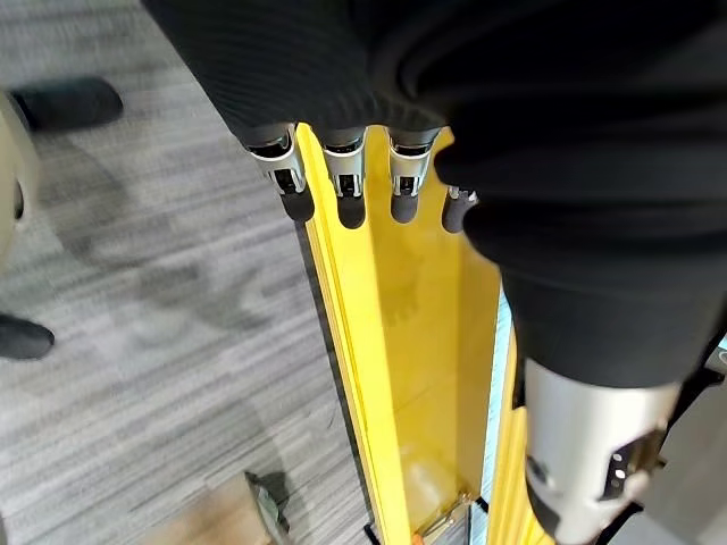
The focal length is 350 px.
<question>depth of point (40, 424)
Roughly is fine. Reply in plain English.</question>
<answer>The range from the camera to point (40, 424) is 58 cm.</answer>
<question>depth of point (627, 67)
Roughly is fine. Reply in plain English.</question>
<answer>The range from the camera to point (627, 67) is 4 cm.</answer>
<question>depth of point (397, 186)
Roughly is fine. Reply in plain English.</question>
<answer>The range from the camera to point (397, 186) is 17 cm.</answer>
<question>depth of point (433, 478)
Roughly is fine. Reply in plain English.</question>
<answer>The range from the camera to point (433, 478) is 99 cm.</answer>
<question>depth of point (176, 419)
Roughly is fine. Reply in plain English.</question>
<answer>The range from the camera to point (176, 419) is 70 cm.</answer>
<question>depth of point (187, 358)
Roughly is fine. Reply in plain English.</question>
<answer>The range from the camera to point (187, 358) is 68 cm.</answer>
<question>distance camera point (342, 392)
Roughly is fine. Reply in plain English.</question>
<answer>The distance between the camera and point (342, 392) comes out to 95 cm.</answer>
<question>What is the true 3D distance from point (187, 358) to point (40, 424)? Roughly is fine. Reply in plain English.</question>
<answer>The segment joining point (187, 358) and point (40, 424) has a length of 23 cm.</answer>
